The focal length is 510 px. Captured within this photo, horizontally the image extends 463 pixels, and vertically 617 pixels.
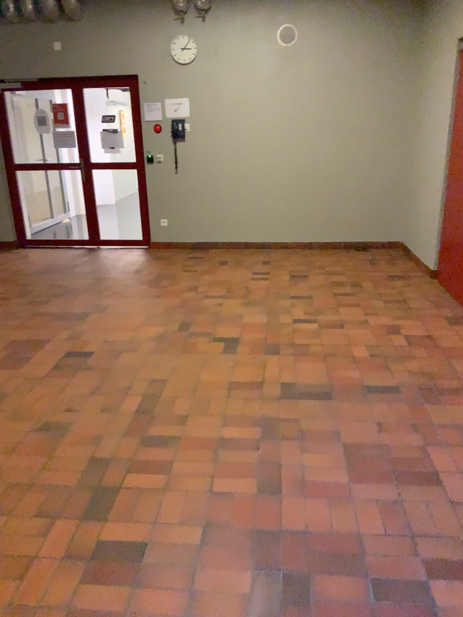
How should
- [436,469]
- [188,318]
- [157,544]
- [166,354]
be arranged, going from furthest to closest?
1. [188,318]
2. [166,354]
3. [436,469]
4. [157,544]

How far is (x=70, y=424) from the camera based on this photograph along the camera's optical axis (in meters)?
2.76

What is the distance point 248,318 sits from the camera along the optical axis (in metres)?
4.23

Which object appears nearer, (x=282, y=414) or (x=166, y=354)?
(x=282, y=414)

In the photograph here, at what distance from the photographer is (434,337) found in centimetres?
379

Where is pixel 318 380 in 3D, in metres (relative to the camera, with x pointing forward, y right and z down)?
(3.19, 0.55, 0.49)

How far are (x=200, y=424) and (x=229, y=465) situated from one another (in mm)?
390

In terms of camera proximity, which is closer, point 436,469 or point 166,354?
point 436,469

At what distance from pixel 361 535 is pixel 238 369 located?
152cm

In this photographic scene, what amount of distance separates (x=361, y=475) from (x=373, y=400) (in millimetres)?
699

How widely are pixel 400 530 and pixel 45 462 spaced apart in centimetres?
161

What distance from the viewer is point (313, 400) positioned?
2.96 meters

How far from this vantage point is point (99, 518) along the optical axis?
2.09 meters

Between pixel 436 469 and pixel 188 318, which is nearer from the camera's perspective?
pixel 436 469

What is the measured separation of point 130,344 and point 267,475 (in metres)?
1.75

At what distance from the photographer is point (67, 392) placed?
309 cm

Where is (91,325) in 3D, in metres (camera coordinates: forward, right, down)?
(4.16, -1.13, 0.19)

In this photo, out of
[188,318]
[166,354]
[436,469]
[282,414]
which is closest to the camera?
[436,469]

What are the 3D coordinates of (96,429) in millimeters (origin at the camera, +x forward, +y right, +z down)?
(2709, -709, 673)

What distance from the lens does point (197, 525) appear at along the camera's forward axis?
2043mm

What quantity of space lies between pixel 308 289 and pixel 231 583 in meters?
3.40

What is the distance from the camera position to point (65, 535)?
6.56 ft

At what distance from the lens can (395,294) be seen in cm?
472
